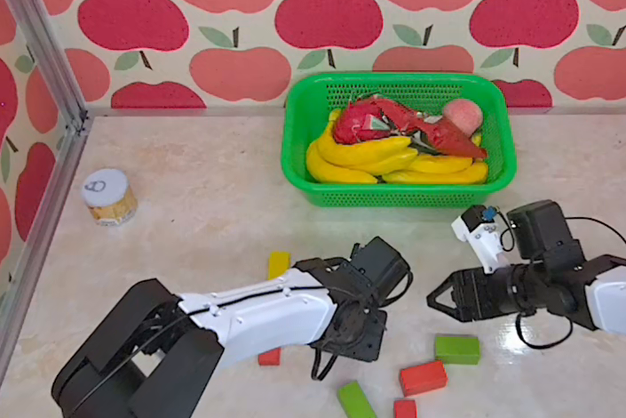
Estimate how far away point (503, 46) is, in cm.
117.7
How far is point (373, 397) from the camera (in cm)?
88.6
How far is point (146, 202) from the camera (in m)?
1.109
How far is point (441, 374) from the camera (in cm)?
89.4
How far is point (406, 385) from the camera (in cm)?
90.9
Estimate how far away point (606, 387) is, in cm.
90.1
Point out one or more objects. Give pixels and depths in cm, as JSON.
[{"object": "yellow banana bunch", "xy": [398, 161], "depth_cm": 104.9}, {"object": "pink peach toy", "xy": [468, 114], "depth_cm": 113.5}, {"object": "red block", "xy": [406, 412], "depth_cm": 86.3}, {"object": "red snack packet", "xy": [362, 120], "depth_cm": 110.4}, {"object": "green plastic basket", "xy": [309, 98], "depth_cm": 115.3}]
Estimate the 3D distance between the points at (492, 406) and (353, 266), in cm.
31.8
